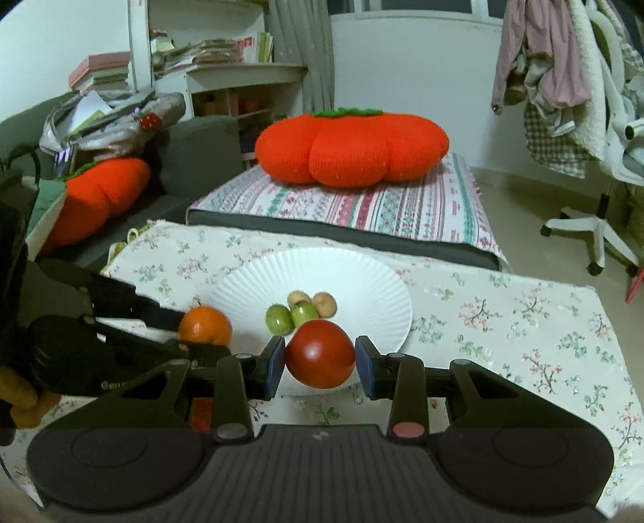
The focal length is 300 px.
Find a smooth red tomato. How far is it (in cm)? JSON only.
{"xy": [320, 355], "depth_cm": 13.7}
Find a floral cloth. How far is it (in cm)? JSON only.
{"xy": [546, 336], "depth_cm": 27.5}
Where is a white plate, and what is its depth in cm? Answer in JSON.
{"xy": [374, 302], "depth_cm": 31.0}
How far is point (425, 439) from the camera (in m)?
0.054
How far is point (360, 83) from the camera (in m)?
1.652
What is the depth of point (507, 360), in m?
0.260
